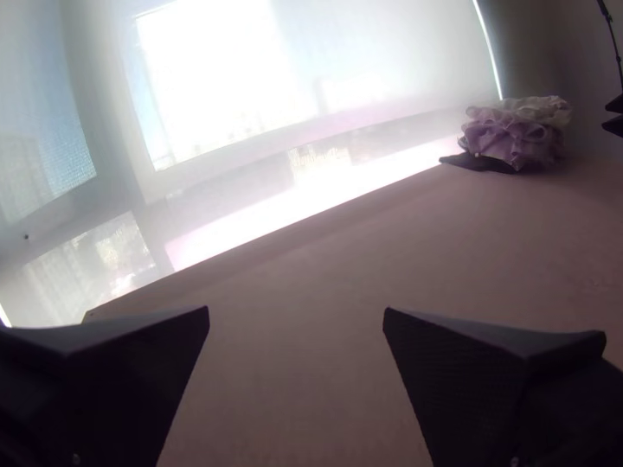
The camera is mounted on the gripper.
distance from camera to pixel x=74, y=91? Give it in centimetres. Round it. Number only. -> 44
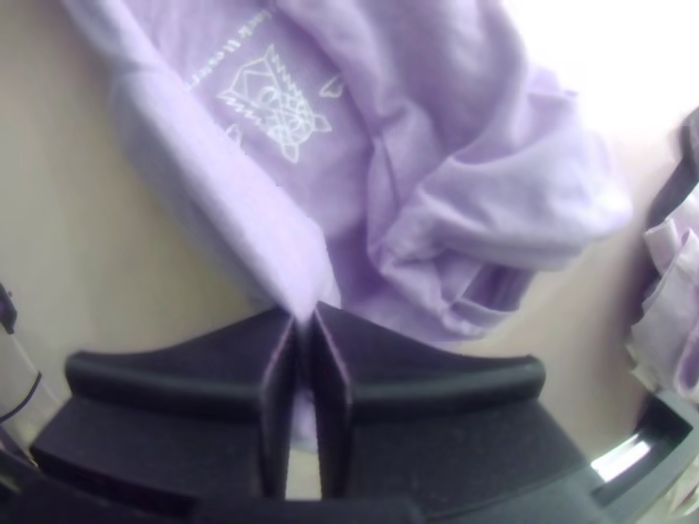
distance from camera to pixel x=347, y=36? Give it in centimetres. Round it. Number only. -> 13
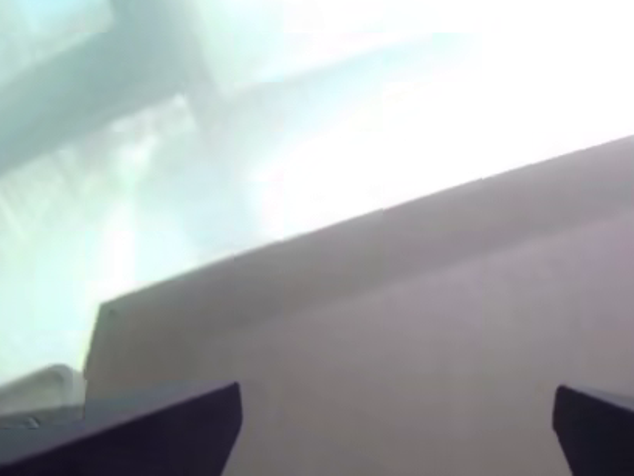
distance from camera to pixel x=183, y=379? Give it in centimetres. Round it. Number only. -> 43
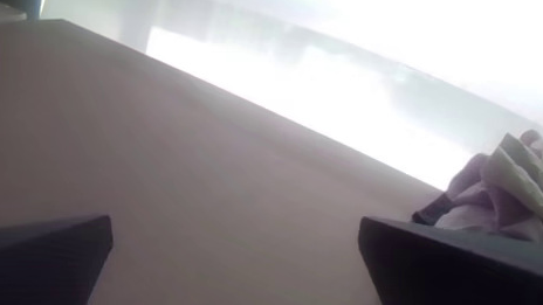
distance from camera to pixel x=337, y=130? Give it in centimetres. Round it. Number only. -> 73
